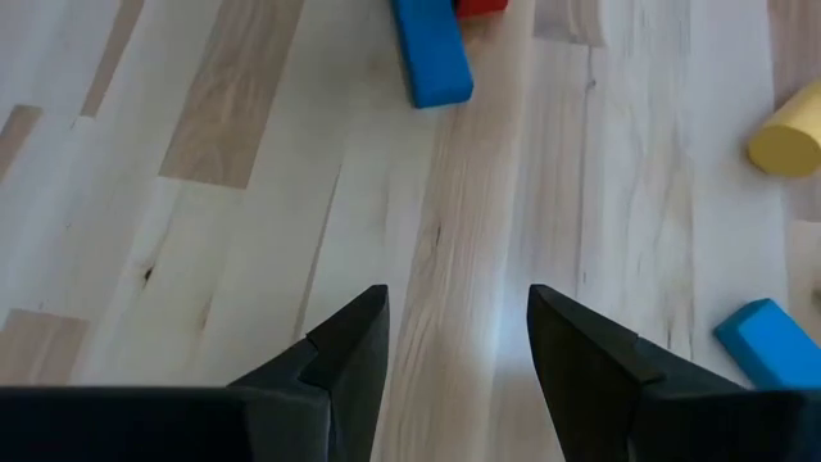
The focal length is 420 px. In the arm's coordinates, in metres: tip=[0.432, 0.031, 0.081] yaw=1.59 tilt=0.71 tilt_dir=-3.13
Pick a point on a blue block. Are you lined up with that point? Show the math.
Blue block: pixel (438, 66)
Spot straight below the gripper: (441, 338)
Error right in the picture ≈ 0.000 m
Error up in the picture ≈ 0.132 m
Picture right, in the arm's axes = (cos(yaw), sin(yaw)) = (cos(1.59), sin(1.59)) = (-0.019, 1.000)
Picture up, in the arm's axes = (-sin(yaw), cos(yaw)) = (-1.000, -0.019)
Move = error right × picture right + error up × picture up = 0.000 × (-0.019, 1.000) + 0.132 × (-1.000, -0.019) = (-0.132, -0.003) m
New position = tip + move = (0.432, 0.031) + (-0.132, -0.003) = (0.300, 0.028) m
Distance to move = √((-0.132)² + (-0.003)²) = 0.132 m
Lined up (within 0.02 m)? 0.132 ≥ 0.02, so no
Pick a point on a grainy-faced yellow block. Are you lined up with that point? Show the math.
Grainy-faced yellow block: pixel (785, 145)
Spot straight below the gripper: (441, 338)
Error right in the picture ≈ 0.161 m
Error up in the picture ≈ 0.084 m
Picture right, in the arm's axes = (cos(yaw), sin(yaw)) = (cos(1.59), sin(1.59)) = (-0.019, 1.000)
Picture up, in the arm's axes = (-sin(yaw), cos(yaw)) = (-1.000, -0.019)
Move = error right × picture right + error up × picture up = 0.161 × (-0.019, 1.000) + 0.084 × (-1.000, -0.019) = (-0.087, 0.159) m
New position = tip + move = (0.432, 0.031) + (-0.087, 0.159) = (0.345, 0.190) m
Distance to move = √((-0.087)² + 0.159²) = 0.181 m
Lined up (within 0.02 m)? 0.181 ≥ 0.02, so no
